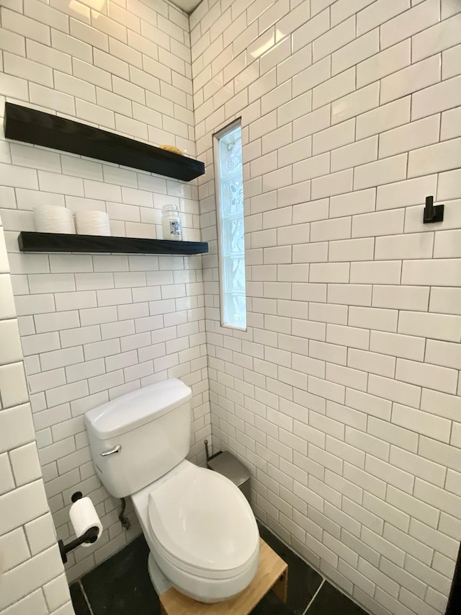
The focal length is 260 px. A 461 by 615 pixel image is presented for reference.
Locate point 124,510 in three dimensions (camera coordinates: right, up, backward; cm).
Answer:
(-57, -110, -141)

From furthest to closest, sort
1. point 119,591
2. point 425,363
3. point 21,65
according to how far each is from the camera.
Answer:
point 119,591 → point 21,65 → point 425,363

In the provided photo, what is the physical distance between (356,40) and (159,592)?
2.28m

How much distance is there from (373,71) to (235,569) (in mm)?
1730

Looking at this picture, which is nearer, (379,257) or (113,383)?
(379,257)

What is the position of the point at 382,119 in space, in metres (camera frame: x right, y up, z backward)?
(0.50, 0.61, -0.85)

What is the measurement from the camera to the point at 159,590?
115cm

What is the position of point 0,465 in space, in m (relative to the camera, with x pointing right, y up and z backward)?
(-0.44, -0.30, -0.49)

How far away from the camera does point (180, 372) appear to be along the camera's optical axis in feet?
5.27

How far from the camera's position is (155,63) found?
1357mm

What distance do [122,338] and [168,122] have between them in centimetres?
120

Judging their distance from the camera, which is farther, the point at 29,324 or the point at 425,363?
the point at 29,324

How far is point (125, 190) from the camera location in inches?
51.5

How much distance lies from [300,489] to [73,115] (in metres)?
2.02

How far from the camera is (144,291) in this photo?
141 cm

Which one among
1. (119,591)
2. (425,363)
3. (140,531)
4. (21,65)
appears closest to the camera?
(425,363)

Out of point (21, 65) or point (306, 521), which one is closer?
point (21, 65)

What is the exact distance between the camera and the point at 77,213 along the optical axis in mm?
1100

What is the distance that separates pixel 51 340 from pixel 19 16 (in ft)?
4.10

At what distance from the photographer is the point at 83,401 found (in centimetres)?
124

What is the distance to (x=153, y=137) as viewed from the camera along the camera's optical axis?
138 centimetres

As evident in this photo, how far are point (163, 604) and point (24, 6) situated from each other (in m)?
2.36

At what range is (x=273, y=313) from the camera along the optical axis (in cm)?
128
